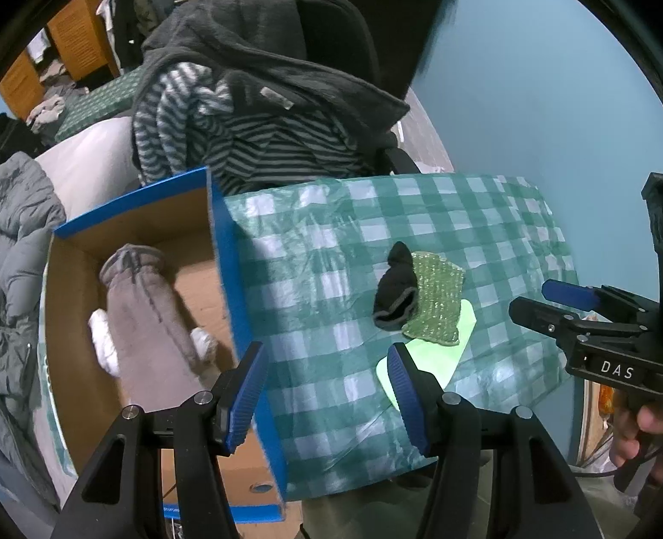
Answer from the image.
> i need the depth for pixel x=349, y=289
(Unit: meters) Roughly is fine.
It's 0.30 m away.
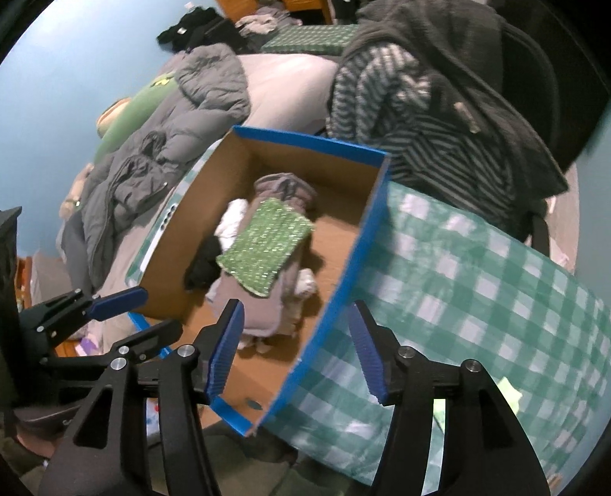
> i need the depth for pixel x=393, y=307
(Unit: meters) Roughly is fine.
It's 0.27 m away.
